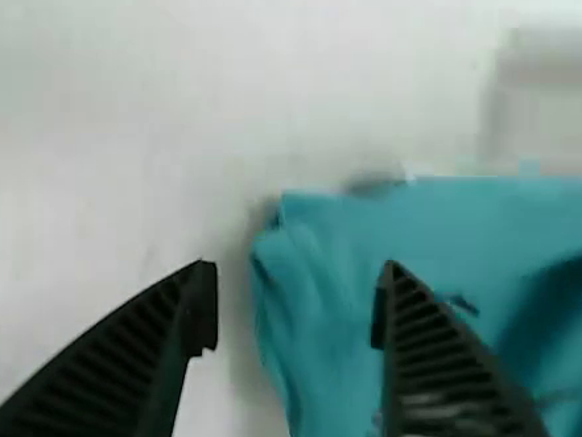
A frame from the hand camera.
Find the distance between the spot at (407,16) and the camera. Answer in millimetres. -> around 207 millimetres
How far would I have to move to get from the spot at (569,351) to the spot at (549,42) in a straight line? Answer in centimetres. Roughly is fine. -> around 10 centimetres
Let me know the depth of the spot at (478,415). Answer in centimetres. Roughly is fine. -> around 9 centimetres
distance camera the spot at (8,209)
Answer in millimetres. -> around 207 millimetres
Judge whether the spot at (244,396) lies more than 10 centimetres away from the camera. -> yes
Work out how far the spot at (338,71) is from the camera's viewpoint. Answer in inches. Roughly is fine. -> around 8 inches
